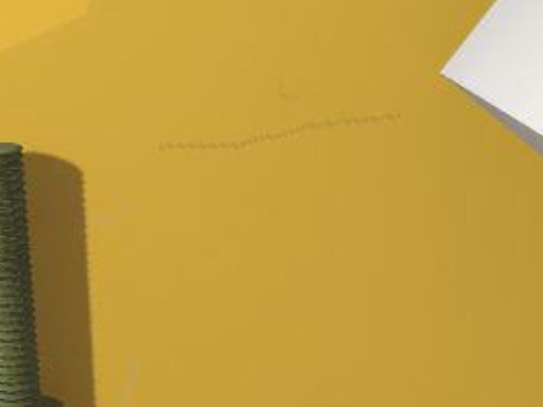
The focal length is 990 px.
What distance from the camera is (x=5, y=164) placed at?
151 mm

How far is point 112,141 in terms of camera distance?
0.525 ft

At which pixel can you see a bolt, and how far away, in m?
(9,317), 0.155 m

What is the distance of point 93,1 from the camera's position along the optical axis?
156 millimetres

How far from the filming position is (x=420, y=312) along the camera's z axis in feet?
0.541

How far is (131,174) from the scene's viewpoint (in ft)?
0.528

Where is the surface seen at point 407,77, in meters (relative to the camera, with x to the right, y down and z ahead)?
(0.022, -0.020, 0.157)

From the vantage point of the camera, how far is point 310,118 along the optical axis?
15.8 centimetres

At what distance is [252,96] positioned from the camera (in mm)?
158

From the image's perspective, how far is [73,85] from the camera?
0.158 meters
